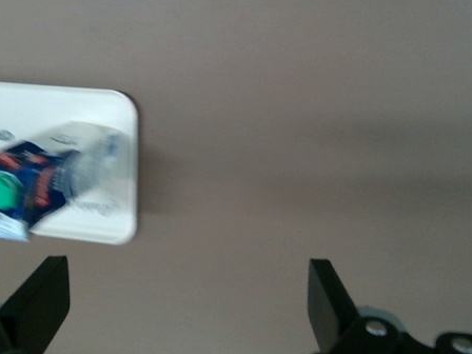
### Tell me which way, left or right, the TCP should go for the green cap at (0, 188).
Left.

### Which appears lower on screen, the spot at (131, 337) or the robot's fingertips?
The spot at (131, 337).

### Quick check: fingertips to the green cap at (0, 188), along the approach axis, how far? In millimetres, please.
214 mm.

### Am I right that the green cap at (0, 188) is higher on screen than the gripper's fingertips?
Yes.

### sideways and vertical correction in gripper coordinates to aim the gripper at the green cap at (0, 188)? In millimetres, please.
192 mm to the left, then 28 mm down.

